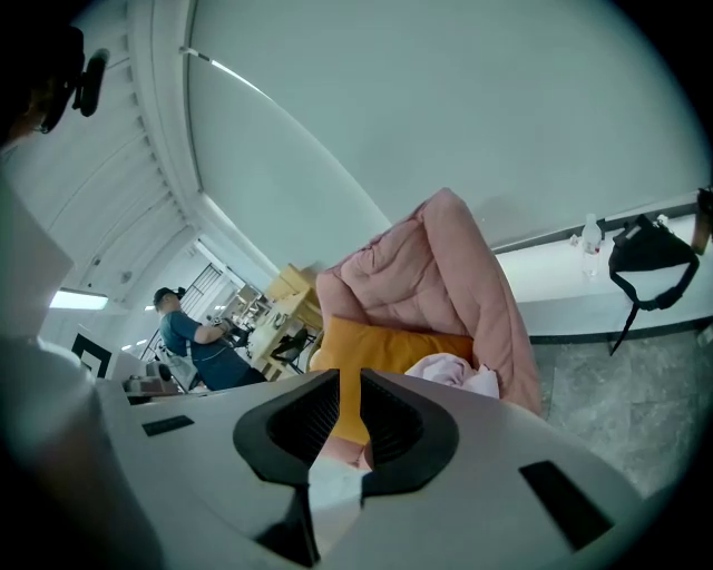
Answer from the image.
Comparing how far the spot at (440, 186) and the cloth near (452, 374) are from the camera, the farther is the spot at (440, 186).
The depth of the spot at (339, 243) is 112.5 cm.
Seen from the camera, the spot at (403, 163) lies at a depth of 53.2 cm.
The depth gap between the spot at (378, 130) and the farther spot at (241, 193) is 75.9 cm.
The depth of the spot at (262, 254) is 205.2 cm.
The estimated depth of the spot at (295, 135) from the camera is 61.8 cm.
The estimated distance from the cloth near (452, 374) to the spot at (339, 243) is 99.5 cm.
